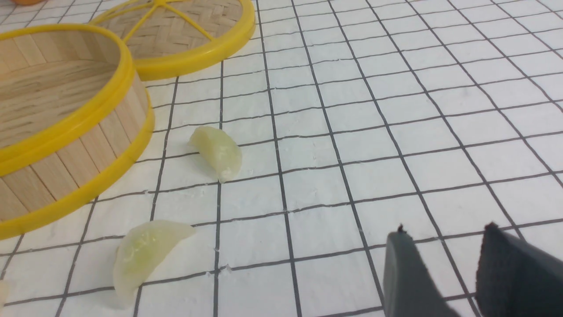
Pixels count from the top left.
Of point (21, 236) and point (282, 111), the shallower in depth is point (21, 236).
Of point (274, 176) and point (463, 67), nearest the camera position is point (274, 176).
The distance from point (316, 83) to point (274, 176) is 13.2 cm.
